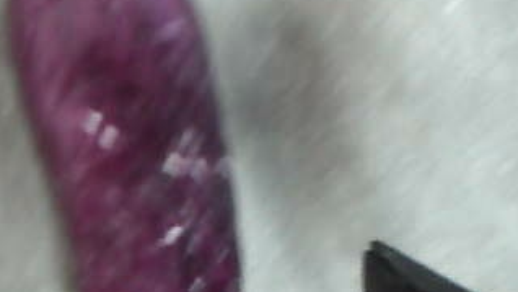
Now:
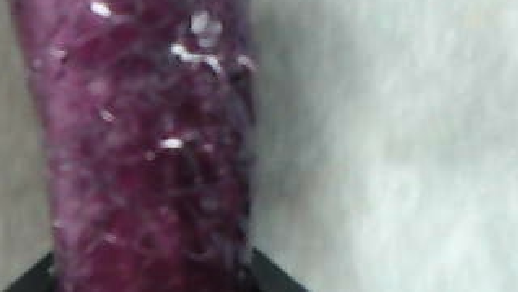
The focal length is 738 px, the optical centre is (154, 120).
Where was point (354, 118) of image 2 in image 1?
[313, 219]
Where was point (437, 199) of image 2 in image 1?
hidden
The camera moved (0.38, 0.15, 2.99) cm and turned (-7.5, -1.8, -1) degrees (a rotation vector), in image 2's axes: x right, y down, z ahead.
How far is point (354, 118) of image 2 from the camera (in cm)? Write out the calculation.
In image 1: (313, 219)
Lens distortion: small
Without the rotation = (313, 219) rotated by (7.5, 1.8, 1) degrees = (335, 125)
Disparity in x = 335 − 354 = -19 px
Pixels from centre = 335 − 154 = 181 px
Depth = (focal length × move right − pixels from centre × move ahead) / disparity = (738 × 0.38 − 181 × 2.99) / (-19) = (280.44 − 541.19) / (-19) = -260.75 / (-19) = 13.7 cm
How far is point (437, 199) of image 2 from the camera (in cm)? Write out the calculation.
In image 1: hidden, so can't triangulate
Depth by eye ≈ 14.7 cm
